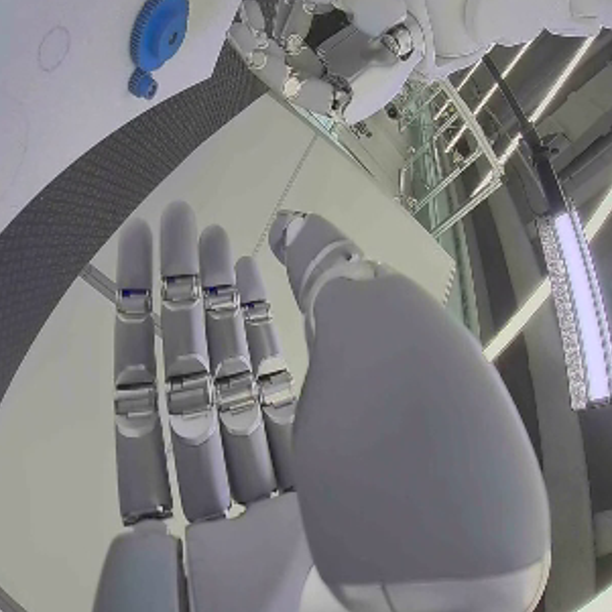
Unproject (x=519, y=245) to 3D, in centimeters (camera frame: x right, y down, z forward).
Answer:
(216.7, -53.7, 228.5)

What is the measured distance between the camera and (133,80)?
0.188 metres

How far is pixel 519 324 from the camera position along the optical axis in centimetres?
133.9

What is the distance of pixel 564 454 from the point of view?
1.382m

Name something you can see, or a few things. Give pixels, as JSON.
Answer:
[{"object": "gear", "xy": [161, 21]}]

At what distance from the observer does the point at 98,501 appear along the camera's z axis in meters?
0.747

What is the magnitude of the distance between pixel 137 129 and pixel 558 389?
2.659m

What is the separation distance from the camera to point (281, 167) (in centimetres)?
132.3

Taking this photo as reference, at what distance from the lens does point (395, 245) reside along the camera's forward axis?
1579 millimetres

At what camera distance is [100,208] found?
267mm

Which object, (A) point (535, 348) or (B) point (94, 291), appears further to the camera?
(A) point (535, 348)

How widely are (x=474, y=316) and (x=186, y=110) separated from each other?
293.0cm

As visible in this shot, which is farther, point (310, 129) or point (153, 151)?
point (310, 129)

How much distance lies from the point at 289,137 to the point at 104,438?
131.3 cm

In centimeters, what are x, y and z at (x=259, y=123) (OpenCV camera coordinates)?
(-23.6, -71.7, 124.4)

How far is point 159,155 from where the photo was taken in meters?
0.344

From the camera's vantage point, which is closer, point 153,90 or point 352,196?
point 153,90

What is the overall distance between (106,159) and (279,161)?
1172 millimetres
